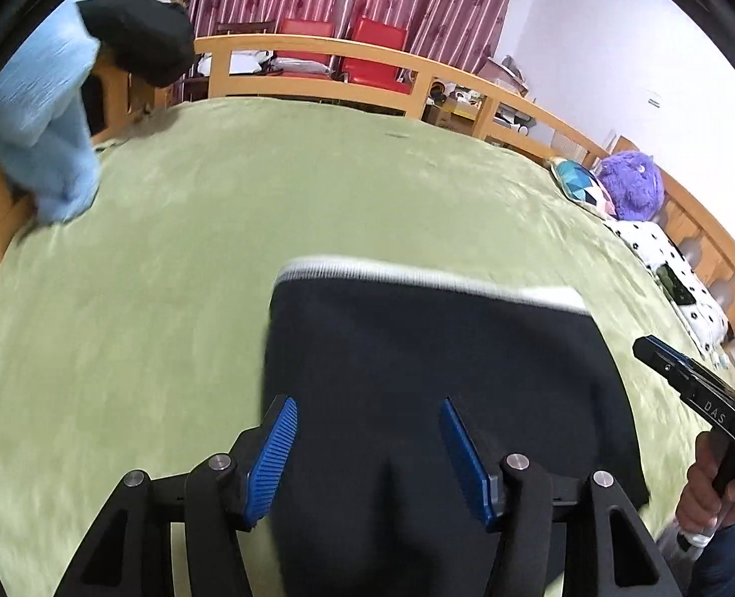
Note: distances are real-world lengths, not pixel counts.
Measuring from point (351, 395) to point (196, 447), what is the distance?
122 mm

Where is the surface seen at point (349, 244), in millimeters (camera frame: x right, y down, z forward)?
(-23, -68, 382)

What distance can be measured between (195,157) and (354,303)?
1.648 ft

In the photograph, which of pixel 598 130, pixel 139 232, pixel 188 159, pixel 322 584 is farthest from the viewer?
pixel 598 130

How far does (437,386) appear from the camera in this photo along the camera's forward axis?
19.6 cm

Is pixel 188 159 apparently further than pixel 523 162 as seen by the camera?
No

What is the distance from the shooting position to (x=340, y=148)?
2.035ft

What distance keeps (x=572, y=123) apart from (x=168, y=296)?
214.4cm

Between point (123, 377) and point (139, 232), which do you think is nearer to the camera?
point (123, 377)

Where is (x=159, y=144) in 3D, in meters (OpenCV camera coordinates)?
(-0.468, -0.363, 0.525)

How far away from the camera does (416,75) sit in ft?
2.680

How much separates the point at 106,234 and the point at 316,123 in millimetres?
590

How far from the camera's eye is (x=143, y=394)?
0.191 meters

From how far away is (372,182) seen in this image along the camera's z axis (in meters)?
0.527

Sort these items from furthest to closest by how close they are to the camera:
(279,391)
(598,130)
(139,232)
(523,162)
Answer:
1. (598,130)
2. (523,162)
3. (139,232)
4. (279,391)

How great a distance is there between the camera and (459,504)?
141 mm

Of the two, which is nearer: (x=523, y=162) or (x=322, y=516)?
(x=322, y=516)

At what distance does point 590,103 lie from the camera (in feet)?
3.949

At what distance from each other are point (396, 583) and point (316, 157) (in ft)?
2.079

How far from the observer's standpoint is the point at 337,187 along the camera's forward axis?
0.485 metres

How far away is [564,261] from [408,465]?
1.798 feet

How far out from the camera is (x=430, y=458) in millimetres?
160

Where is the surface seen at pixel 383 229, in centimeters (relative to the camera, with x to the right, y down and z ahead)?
(2.2, -9.6, 42.2)
